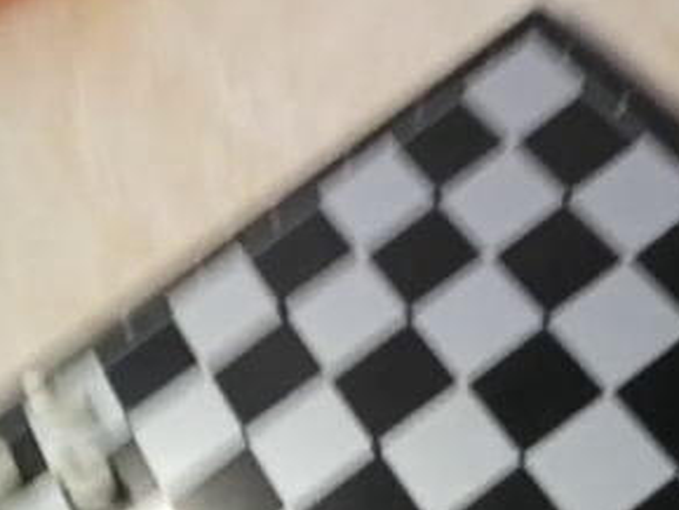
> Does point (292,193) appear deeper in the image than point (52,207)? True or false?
false
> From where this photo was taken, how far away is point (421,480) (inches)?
approximately 14 in
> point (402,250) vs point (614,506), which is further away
point (402,250)
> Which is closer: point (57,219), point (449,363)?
point (449,363)
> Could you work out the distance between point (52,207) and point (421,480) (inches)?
approximately 9 in
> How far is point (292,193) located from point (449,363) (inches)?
approximately 4 in
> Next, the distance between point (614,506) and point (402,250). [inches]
approximately 4 in
